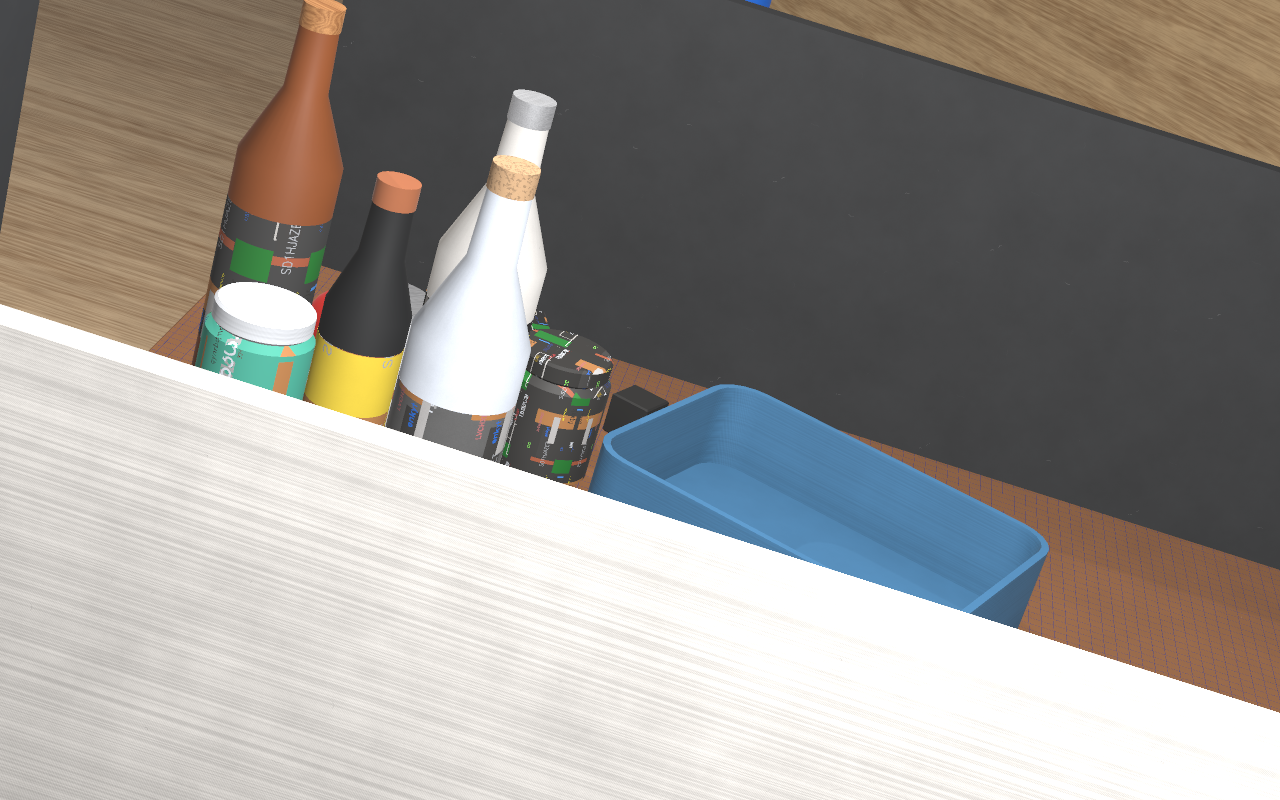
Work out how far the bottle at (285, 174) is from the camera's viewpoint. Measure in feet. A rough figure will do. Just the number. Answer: 5
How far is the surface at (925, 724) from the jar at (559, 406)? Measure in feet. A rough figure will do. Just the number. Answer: 2
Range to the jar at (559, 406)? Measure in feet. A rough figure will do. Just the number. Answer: 5
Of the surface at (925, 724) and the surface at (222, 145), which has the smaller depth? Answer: surface at (925, 724)
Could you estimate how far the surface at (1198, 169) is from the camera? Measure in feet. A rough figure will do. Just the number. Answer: 6
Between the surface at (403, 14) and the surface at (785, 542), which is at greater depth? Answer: surface at (403, 14)
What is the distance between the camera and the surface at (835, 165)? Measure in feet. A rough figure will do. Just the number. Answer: 7
